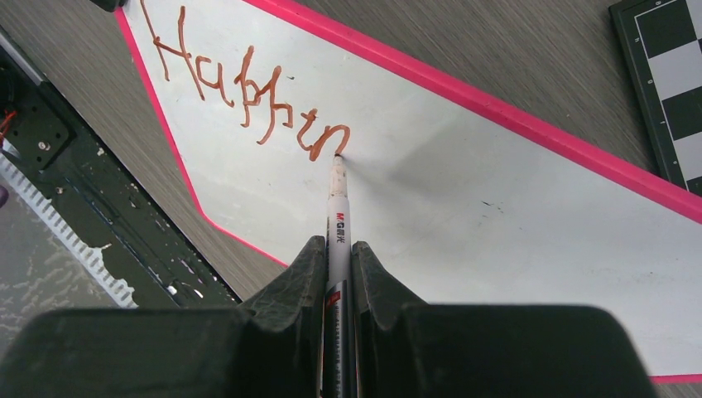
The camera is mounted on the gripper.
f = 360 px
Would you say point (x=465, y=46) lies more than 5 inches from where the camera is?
yes
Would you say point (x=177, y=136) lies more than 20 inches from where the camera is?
no
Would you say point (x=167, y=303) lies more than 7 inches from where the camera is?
yes
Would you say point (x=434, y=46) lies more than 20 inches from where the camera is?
no
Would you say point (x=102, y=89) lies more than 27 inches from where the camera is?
no
